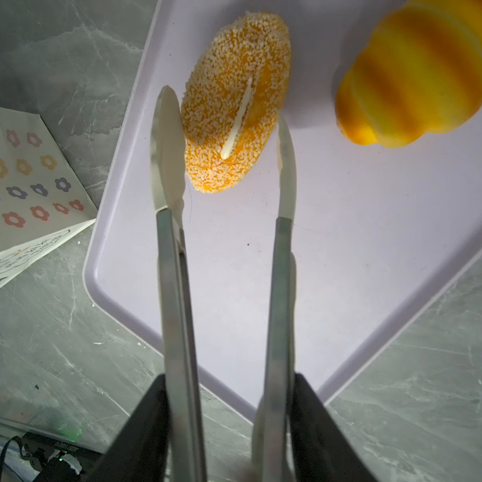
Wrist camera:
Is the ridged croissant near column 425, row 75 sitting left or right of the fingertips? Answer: Right.
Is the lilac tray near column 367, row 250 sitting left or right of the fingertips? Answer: Right.
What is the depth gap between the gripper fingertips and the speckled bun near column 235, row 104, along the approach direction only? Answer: 9.9 centimetres along the approach axis.
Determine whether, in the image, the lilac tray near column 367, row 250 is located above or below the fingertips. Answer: The lilac tray near column 367, row 250 appears above the fingertips in the image.
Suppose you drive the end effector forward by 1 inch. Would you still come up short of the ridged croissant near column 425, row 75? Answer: Yep
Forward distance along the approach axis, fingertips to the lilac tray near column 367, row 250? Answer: Close to 11.5 centimetres.
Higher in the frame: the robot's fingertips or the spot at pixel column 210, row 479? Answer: In the frame, the robot's fingertips appear higher than the spot at pixel column 210, row 479.
